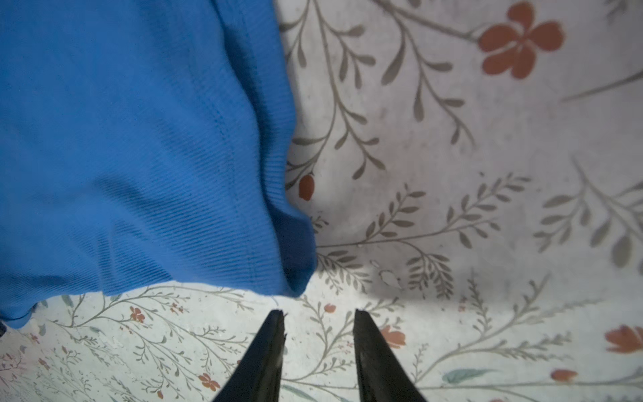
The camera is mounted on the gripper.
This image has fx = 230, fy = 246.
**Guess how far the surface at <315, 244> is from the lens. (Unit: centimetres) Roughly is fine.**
10 centimeters

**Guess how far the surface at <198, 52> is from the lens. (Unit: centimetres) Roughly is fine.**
8 centimeters

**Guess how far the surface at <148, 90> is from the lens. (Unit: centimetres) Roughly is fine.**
9 centimeters

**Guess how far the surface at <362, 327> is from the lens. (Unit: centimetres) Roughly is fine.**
8 centimeters

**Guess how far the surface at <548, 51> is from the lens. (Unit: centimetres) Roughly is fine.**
6 centimeters

